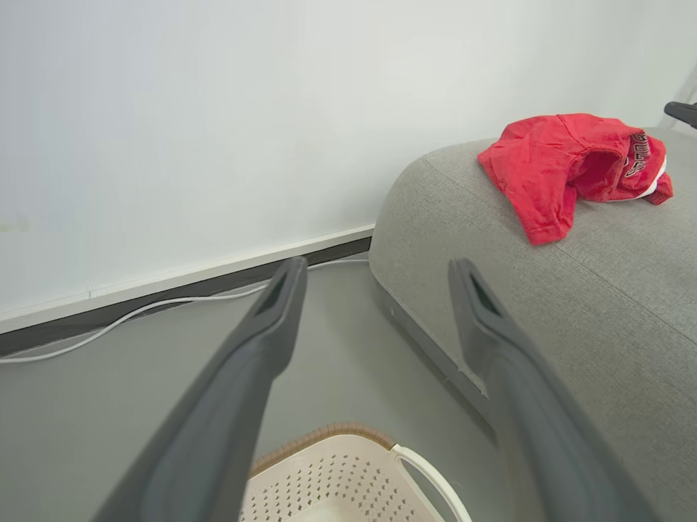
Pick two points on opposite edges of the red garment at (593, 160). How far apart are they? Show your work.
True span ≈ 16.8 cm
Endpoints: (504, 192), (655, 138)
Apparent span = √((655 - 504)² + (192 - 138)²) = 160 px
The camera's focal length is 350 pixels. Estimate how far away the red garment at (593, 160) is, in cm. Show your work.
Distance = focal length · true span / apparent span = 350 · 16.8 / 160 = 36.8 cm
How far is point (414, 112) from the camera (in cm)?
61.3
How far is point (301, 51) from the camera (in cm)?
44.2
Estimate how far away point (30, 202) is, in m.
0.364
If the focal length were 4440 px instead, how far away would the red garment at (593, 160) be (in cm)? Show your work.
Distance = focal length · true span / apparent span = 4440 · 16.8 / 160 = 466.2 cm
